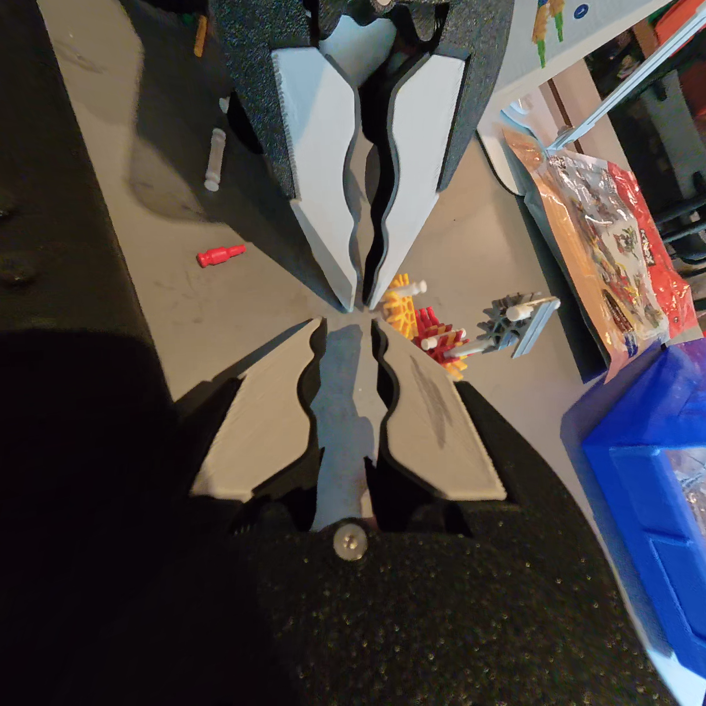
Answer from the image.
point (52, 596) camera range (cm): 8.0
point (342, 29) camera range (cm): 10.0
point (116, 453) camera range (cm): 9.3
point (70, 51) camera range (cm): 12.9
point (324, 687) camera range (cm): 3.7
point (567, 239) camera range (cm): 26.5
